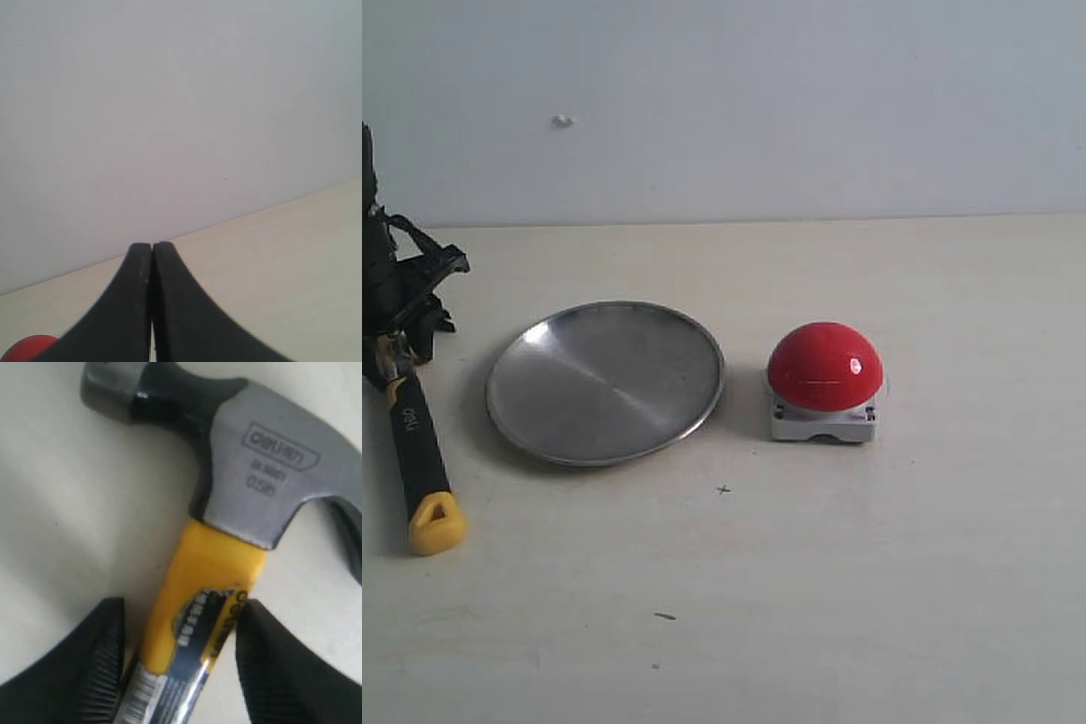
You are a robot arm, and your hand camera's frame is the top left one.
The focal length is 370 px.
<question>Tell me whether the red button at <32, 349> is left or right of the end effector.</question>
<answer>For the red button at <32, 349>, it's left.</answer>
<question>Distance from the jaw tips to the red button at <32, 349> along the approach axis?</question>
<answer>About 21.4 centimeters, forward only.</answer>
